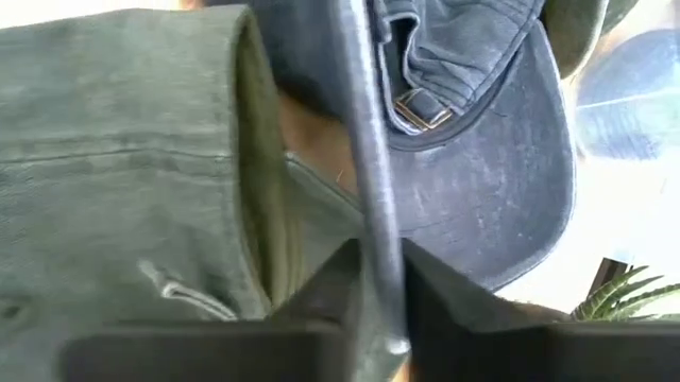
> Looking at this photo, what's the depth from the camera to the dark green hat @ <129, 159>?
Maybe 83 millimetres.
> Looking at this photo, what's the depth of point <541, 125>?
Maybe 177 millimetres.
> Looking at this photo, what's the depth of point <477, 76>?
Maybe 165 millimetres.
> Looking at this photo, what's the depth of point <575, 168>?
Maybe 176 millimetres.
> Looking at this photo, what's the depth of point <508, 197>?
Maybe 175 millimetres.
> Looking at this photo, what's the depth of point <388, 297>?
Maybe 83 millimetres.
